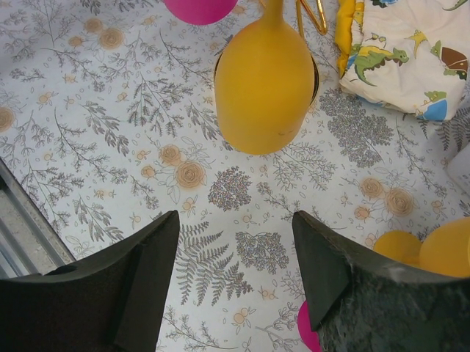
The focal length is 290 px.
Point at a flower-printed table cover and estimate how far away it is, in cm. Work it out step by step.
Pixel: (111, 141)
Edges: (15, 175), (446, 175)
Apparent size = 446 - 15 = 431 px
Physical size ≈ 59.9 cm
Distance from the camera = focal length * physical size / apparent size = 290 * 59.9 / 431 = 40.3 cm
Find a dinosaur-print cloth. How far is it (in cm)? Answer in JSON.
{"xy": [404, 62], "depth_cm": 38.0}
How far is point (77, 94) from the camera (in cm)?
42.3
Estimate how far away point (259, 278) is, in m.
0.36
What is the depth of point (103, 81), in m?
0.43
